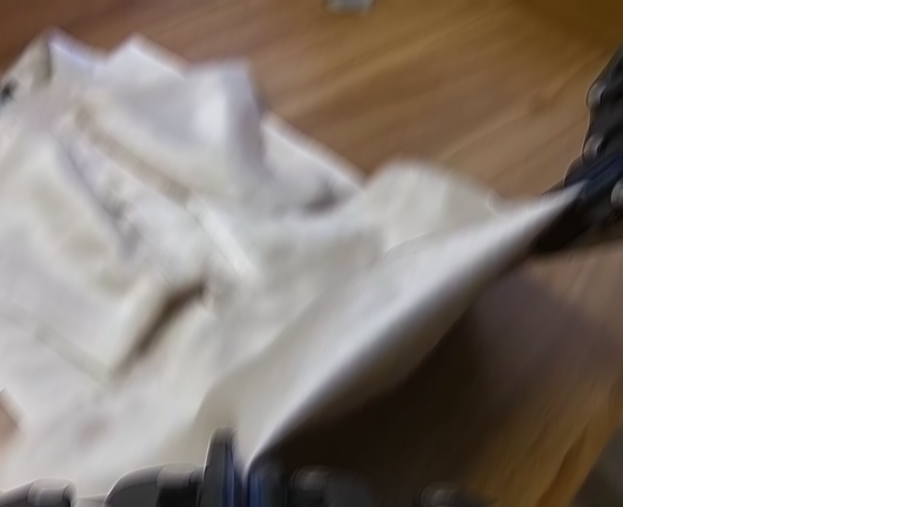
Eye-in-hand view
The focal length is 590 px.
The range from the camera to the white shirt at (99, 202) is 32.6 centimeters.
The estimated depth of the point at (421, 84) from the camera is 46.9 centimeters.
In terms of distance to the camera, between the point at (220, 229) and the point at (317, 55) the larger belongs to the point at (317, 55).
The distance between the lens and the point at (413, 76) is 47.8 centimeters.
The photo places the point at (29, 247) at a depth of 31.1 centimeters.
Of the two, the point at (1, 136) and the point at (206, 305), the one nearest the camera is the point at (206, 305).
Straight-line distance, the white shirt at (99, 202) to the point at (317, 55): 25.4 centimeters.
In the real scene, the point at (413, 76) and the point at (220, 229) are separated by 25.6 centimeters, point to point.
